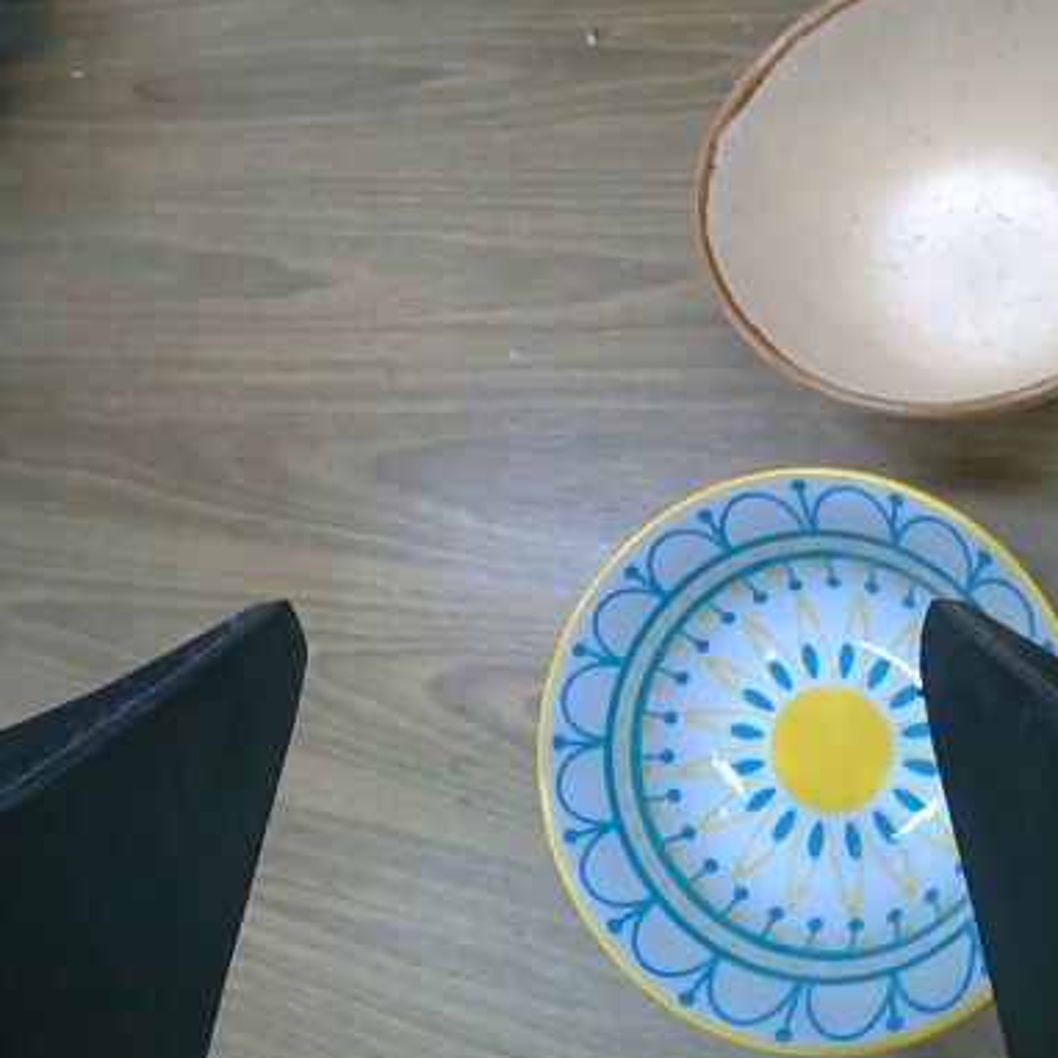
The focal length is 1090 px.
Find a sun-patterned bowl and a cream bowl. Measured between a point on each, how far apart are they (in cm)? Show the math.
Sun-patterned bowl: pixel (738, 771), depth: about 28.0 cm
Cream bowl: pixel (965, 173), depth: about 29.2 cm
Gap across the image: about 17.0 cm
Depth gap = 29.2 - 28.0 = 1.2 cm
Straight-line distance = sqrt(gap across the image^2 + depth gap^2) = sqrt(17.0^2 + 1.2^2) = 17.0 cm
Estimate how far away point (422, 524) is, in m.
0.347
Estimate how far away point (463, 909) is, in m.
0.312
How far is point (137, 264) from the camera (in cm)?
42.3
